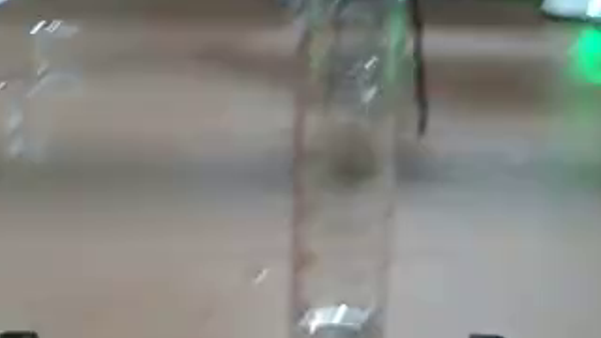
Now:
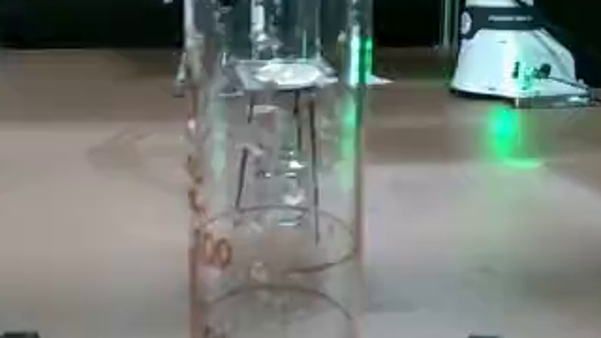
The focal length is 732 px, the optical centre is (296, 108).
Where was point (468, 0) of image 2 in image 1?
out of view
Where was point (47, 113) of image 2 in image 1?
[160, 17]
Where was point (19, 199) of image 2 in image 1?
[140, 87]
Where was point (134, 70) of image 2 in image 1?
out of view
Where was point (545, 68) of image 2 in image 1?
out of view
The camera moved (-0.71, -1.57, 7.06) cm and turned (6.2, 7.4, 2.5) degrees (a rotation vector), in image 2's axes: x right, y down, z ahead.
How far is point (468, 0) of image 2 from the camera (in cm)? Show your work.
In image 1: out of view, so can't triangulate
Estimated depth ≈ 119.1 cm
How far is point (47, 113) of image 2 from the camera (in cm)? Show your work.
In image 1: (160, 17)
Lens distortion: small
With the camera's turn undone = (160, 17) rotated by (-6.2, -7.4, -2.5) degrees = (58, 103)
Parallax in x = 58 − 47 = 11 px
Pixels from centre = 58 − 296 = -238 px
Depth = (focal length × move right − pixels from centre × move ahead) / parallax = (732 × (-0.71) − (-238) × 7.06) / 11 = (-519.72 − (-1680.28)) / 11 = 1160.56 / 11 = 105.5 cm
